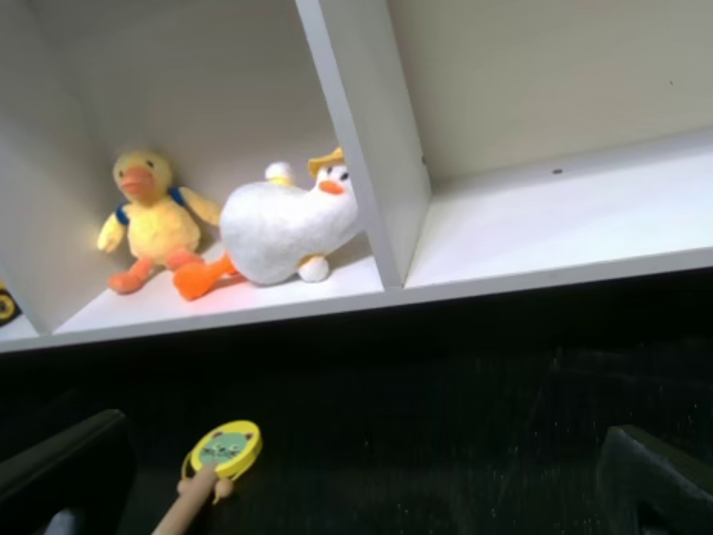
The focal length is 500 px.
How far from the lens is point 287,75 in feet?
1.453

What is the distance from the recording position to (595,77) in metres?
0.413

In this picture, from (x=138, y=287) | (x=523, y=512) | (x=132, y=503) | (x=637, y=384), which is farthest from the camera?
(x=138, y=287)

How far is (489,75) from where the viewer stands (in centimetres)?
42.8

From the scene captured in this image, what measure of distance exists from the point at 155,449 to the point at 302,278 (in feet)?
0.594

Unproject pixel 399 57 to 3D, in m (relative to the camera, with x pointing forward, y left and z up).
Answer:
(0.425, -0.037, 0.178)

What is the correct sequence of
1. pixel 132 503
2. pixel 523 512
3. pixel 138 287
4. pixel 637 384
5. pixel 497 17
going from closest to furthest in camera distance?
pixel 523 512 < pixel 637 384 < pixel 132 503 < pixel 497 17 < pixel 138 287

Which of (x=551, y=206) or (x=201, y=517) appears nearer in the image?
(x=201, y=517)

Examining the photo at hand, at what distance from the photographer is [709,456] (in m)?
0.253

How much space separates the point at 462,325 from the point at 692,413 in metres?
0.177

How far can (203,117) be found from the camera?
18.82 inches

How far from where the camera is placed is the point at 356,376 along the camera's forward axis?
1.311ft

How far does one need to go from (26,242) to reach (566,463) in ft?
1.428

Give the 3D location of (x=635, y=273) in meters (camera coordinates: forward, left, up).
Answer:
(0.281, -0.160, -0.004)

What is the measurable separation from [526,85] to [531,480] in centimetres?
31.9

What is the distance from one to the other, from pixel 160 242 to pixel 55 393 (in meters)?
0.210

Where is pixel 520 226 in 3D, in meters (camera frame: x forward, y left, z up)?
(0.353, -0.117, 0.029)

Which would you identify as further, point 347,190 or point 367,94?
point 347,190

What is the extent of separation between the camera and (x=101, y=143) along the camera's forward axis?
507 mm

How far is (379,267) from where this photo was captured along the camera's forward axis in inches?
12.72

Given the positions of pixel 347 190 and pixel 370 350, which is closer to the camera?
pixel 347 190

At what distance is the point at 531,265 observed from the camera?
0.992ft

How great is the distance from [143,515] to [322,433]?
13.0 cm
